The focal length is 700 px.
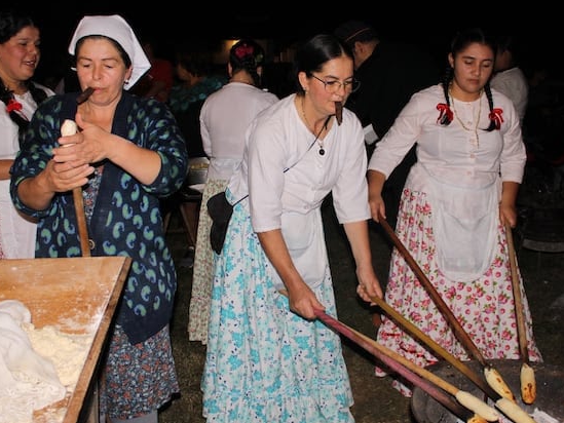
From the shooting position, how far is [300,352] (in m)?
3.48

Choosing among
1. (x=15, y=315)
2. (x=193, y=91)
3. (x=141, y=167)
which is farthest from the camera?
(x=193, y=91)

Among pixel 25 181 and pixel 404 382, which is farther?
pixel 404 382

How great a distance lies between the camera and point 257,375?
3.42 m

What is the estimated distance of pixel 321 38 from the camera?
2961 mm

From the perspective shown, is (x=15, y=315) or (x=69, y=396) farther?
(x=15, y=315)

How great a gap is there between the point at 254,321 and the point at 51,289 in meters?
1.37

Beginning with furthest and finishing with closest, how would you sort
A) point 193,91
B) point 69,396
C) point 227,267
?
point 193,91 > point 227,267 > point 69,396

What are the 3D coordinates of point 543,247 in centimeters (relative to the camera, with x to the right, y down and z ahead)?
(232, 32, 614)

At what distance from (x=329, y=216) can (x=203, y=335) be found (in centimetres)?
427

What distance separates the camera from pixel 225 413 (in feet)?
11.4

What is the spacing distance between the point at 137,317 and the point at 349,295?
3580mm

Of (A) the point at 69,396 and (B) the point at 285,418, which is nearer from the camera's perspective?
(A) the point at 69,396

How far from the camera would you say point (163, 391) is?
111 inches

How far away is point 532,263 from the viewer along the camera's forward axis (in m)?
6.75

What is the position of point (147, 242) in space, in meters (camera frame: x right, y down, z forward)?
(-0.51, 0.12, 2.62)

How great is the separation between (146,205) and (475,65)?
6.75 feet

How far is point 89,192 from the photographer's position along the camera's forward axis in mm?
2570

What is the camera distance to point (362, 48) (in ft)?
17.2

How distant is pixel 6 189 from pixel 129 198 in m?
1.01

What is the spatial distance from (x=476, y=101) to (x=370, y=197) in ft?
2.64

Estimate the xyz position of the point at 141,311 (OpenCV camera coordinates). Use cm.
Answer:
(-53, 38, 263)

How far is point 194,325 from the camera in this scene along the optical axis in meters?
4.97
